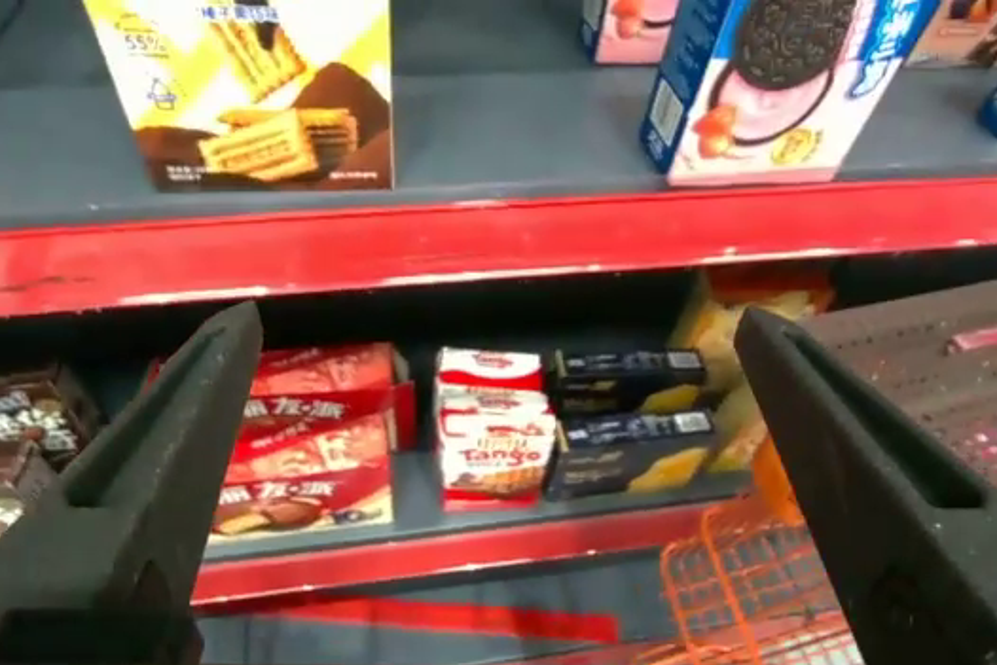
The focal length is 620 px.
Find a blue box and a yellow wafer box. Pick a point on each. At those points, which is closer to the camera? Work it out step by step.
Blue box: at (759, 105), depth ~ 29.4 cm
Yellow wafer box: at (249, 76), depth ~ 26.2 cm
Depths: 26.2 < 29.4
Closer to the camera: yellow wafer box
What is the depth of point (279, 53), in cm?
25.6
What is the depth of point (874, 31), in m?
0.27
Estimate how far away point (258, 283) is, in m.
0.31
